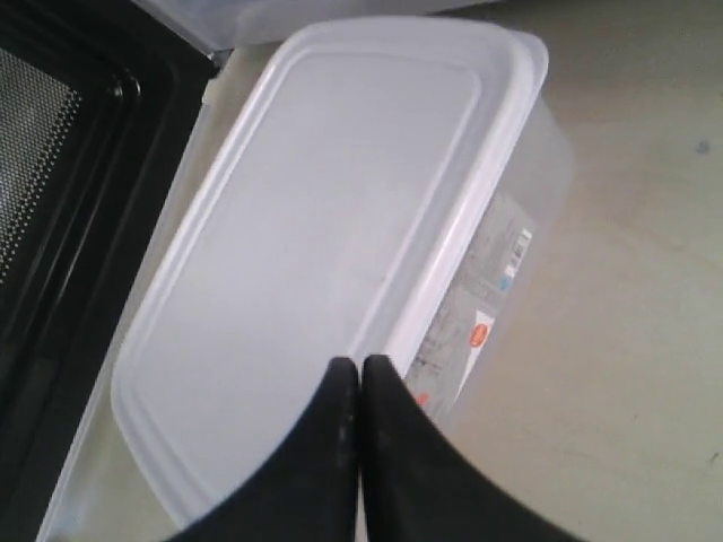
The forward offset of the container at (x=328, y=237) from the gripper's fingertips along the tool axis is 8 centimetres.
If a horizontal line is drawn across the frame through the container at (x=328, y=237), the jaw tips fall below it.
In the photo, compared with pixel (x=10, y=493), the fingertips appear higher.
